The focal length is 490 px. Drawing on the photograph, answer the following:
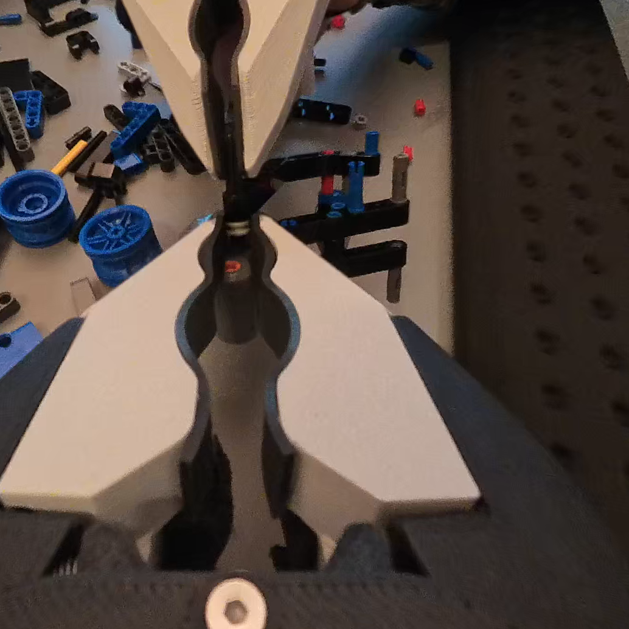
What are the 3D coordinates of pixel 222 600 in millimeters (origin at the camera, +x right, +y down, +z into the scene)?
(-10, 30, 53)

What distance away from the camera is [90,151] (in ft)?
0.771

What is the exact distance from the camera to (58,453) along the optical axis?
0.066 m

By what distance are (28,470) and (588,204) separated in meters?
0.251

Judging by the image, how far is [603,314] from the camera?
0.704 ft

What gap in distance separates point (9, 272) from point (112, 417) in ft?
0.544

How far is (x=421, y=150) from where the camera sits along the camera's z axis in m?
0.274

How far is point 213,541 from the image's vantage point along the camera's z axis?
0.538 feet

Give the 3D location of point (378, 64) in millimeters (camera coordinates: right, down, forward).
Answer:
(38, -160, 310)

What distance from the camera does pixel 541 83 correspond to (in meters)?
0.286

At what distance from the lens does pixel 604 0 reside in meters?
1.856

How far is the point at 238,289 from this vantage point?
0.133m

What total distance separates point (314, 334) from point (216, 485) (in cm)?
10.4

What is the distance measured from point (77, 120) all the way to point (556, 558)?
0.278m

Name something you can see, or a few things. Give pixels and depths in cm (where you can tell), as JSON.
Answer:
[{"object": "black perforated board", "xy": [573, 258], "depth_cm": 22.4}, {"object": "grey tabletop", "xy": [56, 316]}]
